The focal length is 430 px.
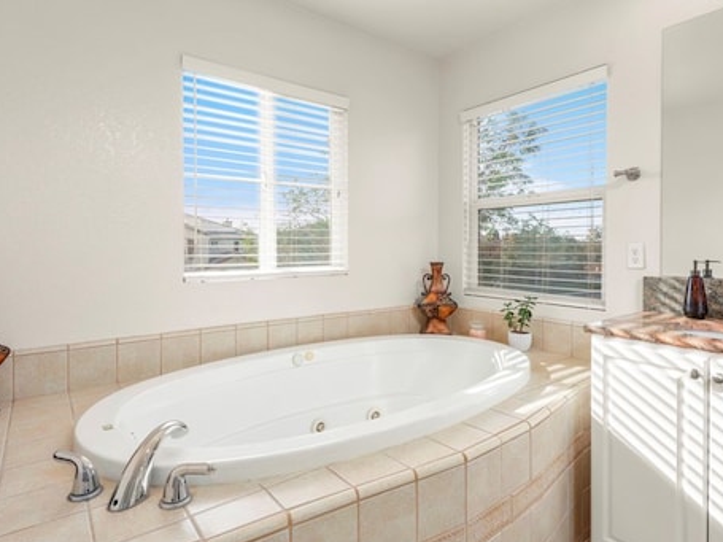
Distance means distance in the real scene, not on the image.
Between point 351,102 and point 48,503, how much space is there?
7.64ft

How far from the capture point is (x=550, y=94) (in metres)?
2.35

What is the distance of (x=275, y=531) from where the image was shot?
966 mm

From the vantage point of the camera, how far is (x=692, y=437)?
143 cm

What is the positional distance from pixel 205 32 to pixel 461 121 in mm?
1659

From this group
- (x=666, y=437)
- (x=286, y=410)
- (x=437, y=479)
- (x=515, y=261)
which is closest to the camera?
(x=437, y=479)

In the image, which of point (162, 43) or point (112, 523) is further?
point (162, 43)

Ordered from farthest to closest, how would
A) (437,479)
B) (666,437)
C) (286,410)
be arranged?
(286,410) > (666,437) > (437,479)

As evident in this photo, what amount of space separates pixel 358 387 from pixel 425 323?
0.80m

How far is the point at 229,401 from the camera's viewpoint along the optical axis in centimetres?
200

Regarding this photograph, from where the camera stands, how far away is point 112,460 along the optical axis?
118 cm

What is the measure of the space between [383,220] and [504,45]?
1.31m

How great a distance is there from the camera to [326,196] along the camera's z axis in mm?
2600

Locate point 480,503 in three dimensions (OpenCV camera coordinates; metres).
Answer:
(0.35, 0.68, 1.29)

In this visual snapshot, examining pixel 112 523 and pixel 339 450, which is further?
pixel 339 450

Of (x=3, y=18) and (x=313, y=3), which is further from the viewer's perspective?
(x=313, y=3)

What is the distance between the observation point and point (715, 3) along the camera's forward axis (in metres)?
1.75

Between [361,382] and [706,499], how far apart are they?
1.53m

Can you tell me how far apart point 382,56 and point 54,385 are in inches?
98.4

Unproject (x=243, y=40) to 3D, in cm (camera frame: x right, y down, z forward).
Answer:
(-61, -121, 221)

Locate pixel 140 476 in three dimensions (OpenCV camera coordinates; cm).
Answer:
(-51, 47, 104)

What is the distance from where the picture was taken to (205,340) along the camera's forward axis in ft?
7.10

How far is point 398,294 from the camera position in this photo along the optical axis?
2.91 metres
